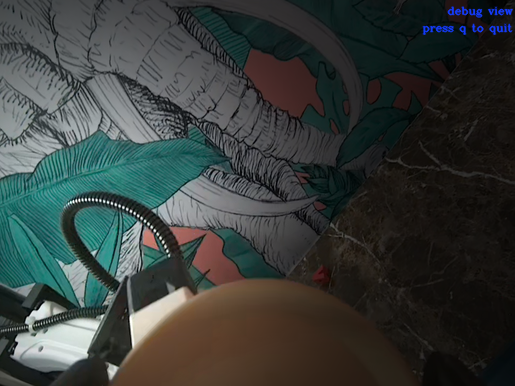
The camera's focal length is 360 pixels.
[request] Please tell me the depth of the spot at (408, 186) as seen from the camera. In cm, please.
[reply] The camera is 61 cm from the spot at (408, 186).
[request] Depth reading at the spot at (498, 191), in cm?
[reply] Roughly 48 cm from the viewpoint.
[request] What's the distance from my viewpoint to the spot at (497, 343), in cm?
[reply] Depth: 39 cm.
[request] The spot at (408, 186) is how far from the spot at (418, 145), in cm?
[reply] approx 8 cm
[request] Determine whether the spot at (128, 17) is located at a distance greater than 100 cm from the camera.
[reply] no
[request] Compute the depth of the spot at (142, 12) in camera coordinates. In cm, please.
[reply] Roughly 57 cm.
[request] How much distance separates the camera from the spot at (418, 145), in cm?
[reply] It's roughly 64 cm from the lens.
